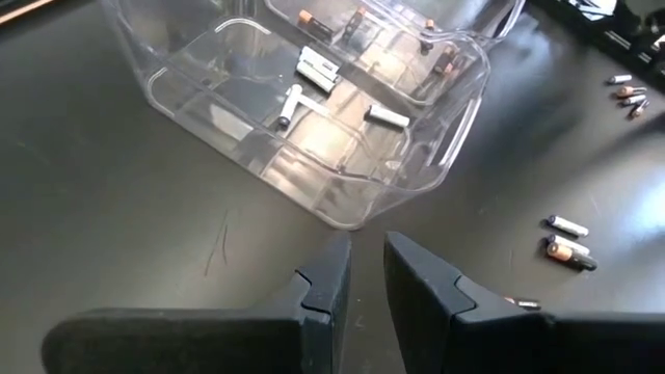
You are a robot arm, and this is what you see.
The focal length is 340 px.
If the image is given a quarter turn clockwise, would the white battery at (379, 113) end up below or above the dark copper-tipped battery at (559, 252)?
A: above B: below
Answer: A
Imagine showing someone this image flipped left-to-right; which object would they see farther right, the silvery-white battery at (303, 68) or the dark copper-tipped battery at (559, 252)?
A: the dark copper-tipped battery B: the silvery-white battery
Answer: B
